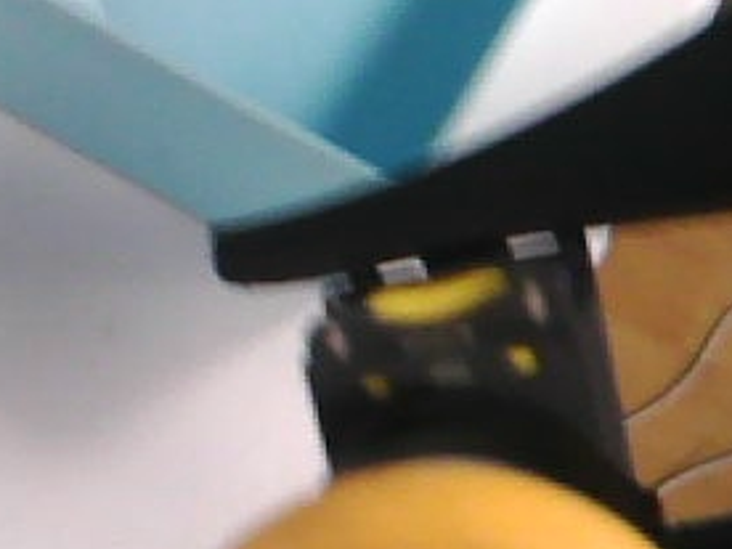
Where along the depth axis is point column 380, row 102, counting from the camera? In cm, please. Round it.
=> about 50 cm
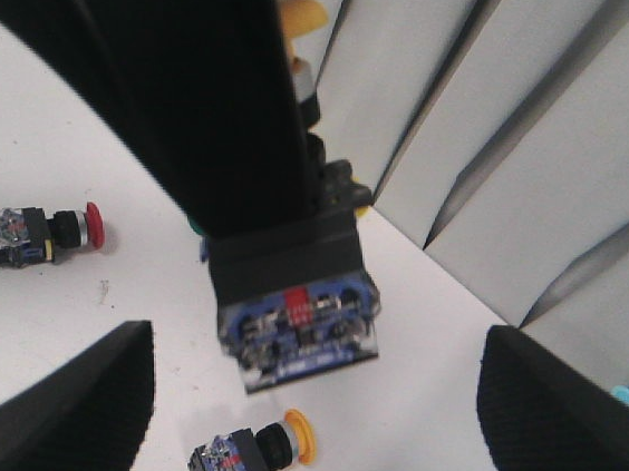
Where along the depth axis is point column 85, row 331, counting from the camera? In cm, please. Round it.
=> about 40 cm
